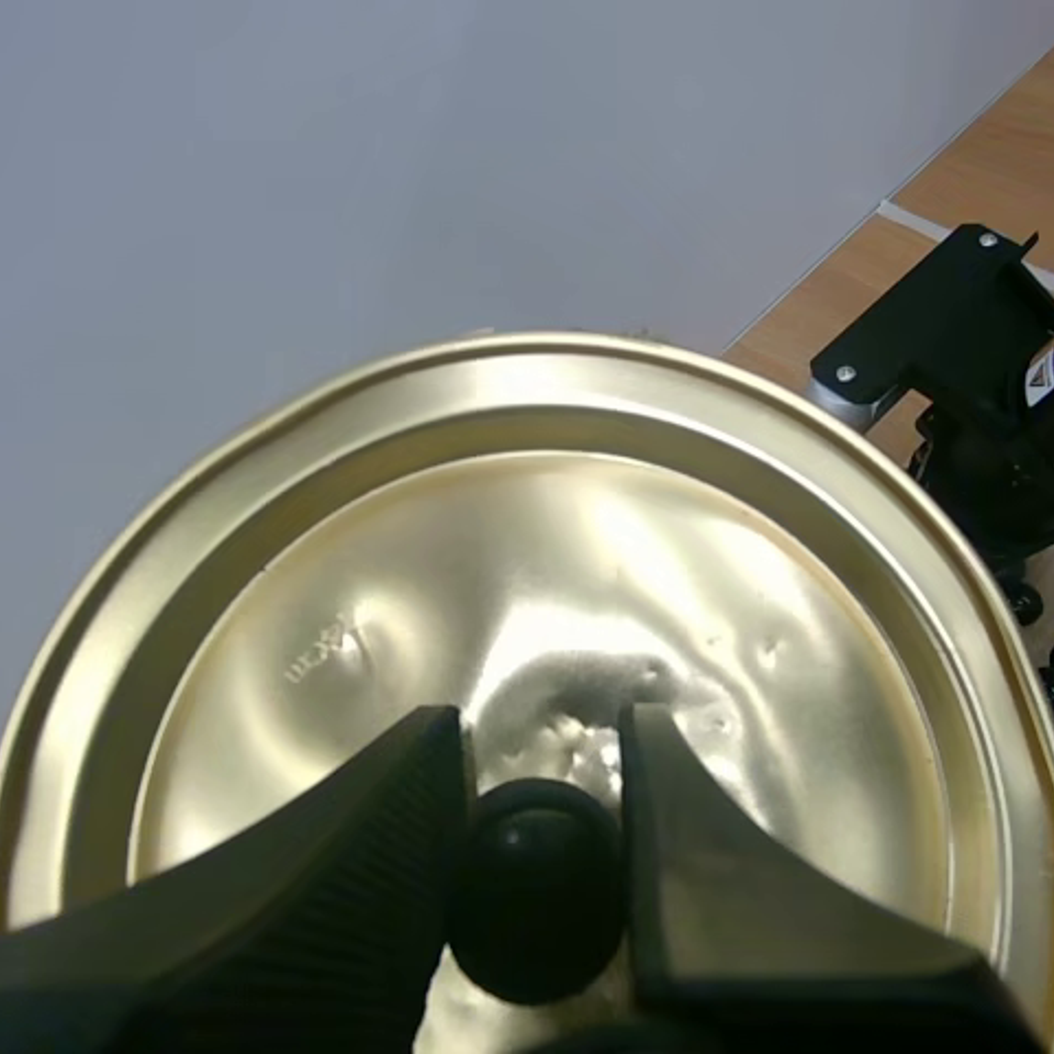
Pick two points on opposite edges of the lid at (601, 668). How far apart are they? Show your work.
Actual size ≈ 15.6 cm
Edges: (65, 613), (1048, 714)
Size in pixels = sqrt((1048 - 65)^2 + (714 - 613)^2) = 988 px
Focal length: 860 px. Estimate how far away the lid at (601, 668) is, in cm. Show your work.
Depth = focal length * actual size / size in pixels = 860 * 15.6 / 988 = 13.6 cm
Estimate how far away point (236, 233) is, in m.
0.295
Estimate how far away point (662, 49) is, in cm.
37.6
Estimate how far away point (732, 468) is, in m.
0.147
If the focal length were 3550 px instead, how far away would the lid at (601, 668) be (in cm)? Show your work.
Depth = focal length * actual size / size in pixels = 3550 * 15.6 / 988 = 56.1 cm
